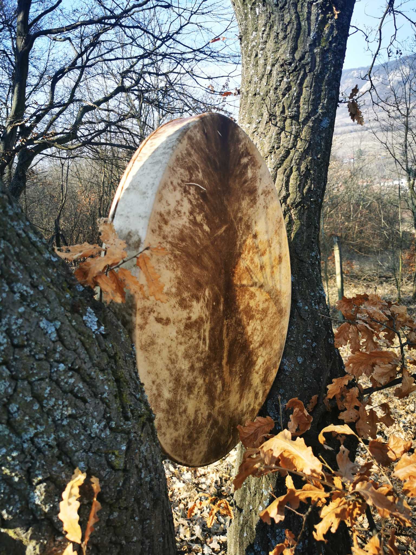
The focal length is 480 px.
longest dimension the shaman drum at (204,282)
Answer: 58.3 centimetres
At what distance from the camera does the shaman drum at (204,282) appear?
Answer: 79.4 centimetres
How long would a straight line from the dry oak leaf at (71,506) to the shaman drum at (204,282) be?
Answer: 39.4 centimetres
